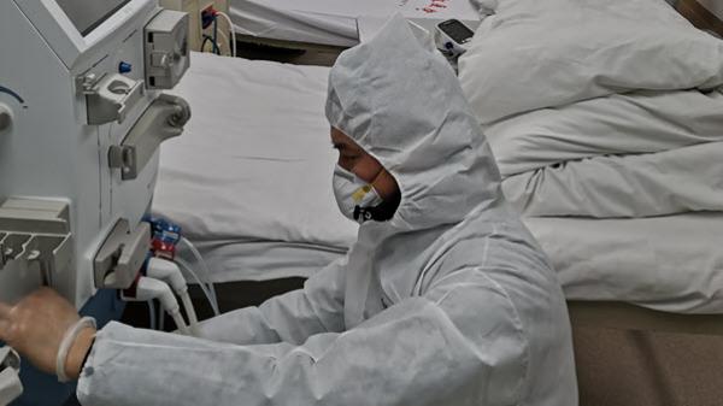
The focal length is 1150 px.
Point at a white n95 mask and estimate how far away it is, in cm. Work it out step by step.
Pixel: (354, 195)
Edges: (335, 168), (370, 218)
Span in pixels = √((370 − 335)² + (218 − 168)²) = 61 px
Real span ≈ 12.0 cm
Distance from the camera = focal length × real span / span in pixels = 1150 × 12.0 / 61 = 226.2 cm
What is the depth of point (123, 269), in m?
2.128
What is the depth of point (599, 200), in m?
2.794
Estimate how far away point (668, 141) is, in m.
2.818
